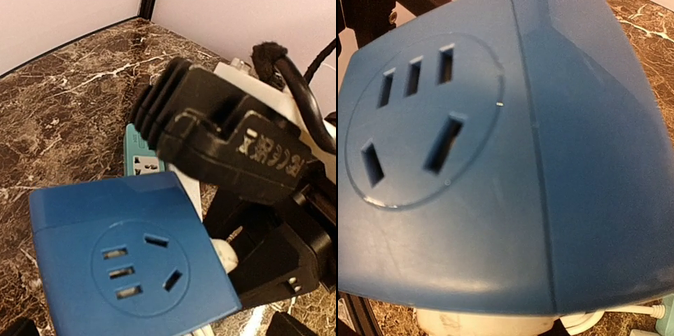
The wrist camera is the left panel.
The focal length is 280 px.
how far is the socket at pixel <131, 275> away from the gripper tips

About 3.2cm straight-line.

